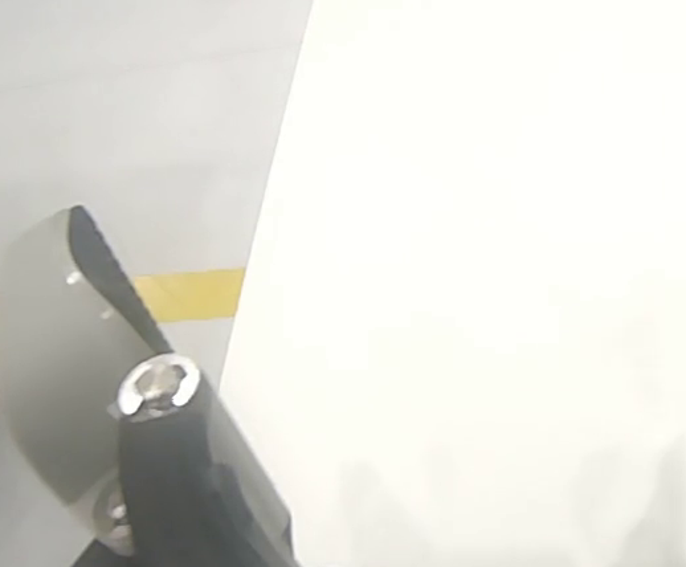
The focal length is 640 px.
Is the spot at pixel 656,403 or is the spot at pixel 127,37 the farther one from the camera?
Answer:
spot at pixel 127,37
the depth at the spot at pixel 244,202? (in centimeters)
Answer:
143.8
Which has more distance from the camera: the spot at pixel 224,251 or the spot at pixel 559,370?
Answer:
spot at pixel 224,251
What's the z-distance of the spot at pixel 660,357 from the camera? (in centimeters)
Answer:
25.5
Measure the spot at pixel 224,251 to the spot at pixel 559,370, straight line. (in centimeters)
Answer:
116.9
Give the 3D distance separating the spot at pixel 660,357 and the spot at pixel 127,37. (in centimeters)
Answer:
198.6
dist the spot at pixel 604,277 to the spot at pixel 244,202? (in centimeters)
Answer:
121.4
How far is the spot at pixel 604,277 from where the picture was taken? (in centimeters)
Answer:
28.2
